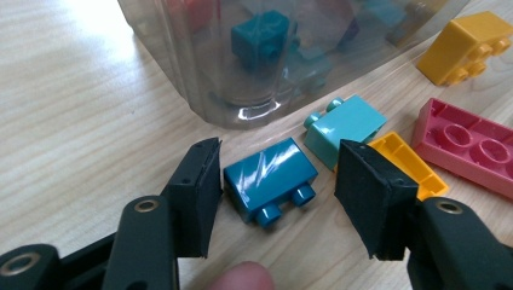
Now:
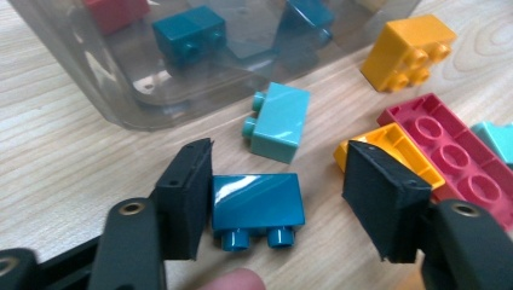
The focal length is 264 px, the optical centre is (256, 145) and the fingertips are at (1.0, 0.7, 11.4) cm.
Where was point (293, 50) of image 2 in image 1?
[359, 48]
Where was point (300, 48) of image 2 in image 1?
[367, 47]
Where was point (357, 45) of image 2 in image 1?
[413, 43]
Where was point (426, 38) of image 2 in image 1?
[489, 33]
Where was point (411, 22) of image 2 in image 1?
[473, 19]
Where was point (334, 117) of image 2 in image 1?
[403, 111]
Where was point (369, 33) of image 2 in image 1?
[425, 30]
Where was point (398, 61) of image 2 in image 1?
[462, 55]
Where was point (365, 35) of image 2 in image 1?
[422, 34]
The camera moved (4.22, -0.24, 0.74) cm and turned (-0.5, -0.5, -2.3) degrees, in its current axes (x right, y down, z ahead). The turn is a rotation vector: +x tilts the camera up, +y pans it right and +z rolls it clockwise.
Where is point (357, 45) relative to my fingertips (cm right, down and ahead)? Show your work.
Match in image 1: (413, 43)
Lens distortion: small
Corrected for the turn = (413, 43) rotated by (0.5, 0.5, 2.3) degrees = (421, 46)
Shift in x = 421 - 357 = 64 px
Pixels from centre = 421 - 256 = 165 px
Depth = (focal length * move right - pixels from centre * move ahead) / shift = (264 * 4.22 - 165 * 0.74) / 64 = (1114.08 - 122.1) / 64 = 991.98 / 64 = 15.5 cm
Right of the camera = (x - centre x) * depth / focal length = (357 - 256) * 15.5 / 264 = 5.9 cm
Down from the camera = (y - centre y) * depth / focal length = (45 - 145) * 15.5 / 264 = -5.9 cm
From the fingertips = (right, down, depth) - fingertips = (5.9, -5.9, 15.5) - (1.0, 0.7, 11.4) = (4.9, -6.6, 4.1) cm
Between the fingers? no
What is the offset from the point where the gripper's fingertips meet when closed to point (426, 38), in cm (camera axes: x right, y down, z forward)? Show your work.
Match in image 1: (489, 33)
Lens distortion: small
Corrected for the turn = (489, 33) rotated by (0.5, 0.5, 2.3) degrees = (498, 39)
Shift in x = 498 - 426 = 72 px
Pixels from centre = 498 - 256 = 242 px
Depth = (focal length * move right - pixels from centre * move ahead) / shift = (264 * 4.22 - 242 * 0.74) / 72 = (1114.08 - 179.08) / 72 = 935 / 72 = 13.0 cm
Right of the camera = (x - centre x) * depth / focal length = (426 - 256) * 13.0 / 264 = 8.4 cm
Down from the camera = (y - centre y) * depth / focal length = (38 - 145) * 13.0 / 264 = -5.3 cm
From the fingertips = (right, down, depth) - fingertips = (8.4, -5.3, 13.0) - (1.0, 0.7, 11.4) = (7.4, -6.0, 1.6) cm
Between the fingers? no
